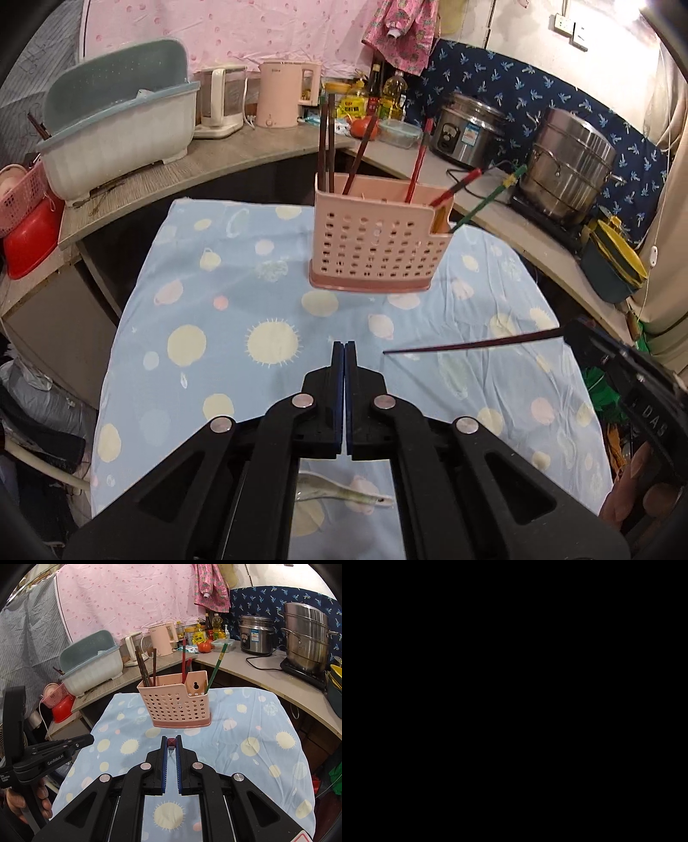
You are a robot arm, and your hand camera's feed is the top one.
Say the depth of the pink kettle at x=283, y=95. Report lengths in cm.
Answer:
65.3
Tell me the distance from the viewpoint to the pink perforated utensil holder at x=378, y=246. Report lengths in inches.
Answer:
12.7
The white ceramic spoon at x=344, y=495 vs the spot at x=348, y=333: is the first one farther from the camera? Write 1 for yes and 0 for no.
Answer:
0
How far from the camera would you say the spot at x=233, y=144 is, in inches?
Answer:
22.9
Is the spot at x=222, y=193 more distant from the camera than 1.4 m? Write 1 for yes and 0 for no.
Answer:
0
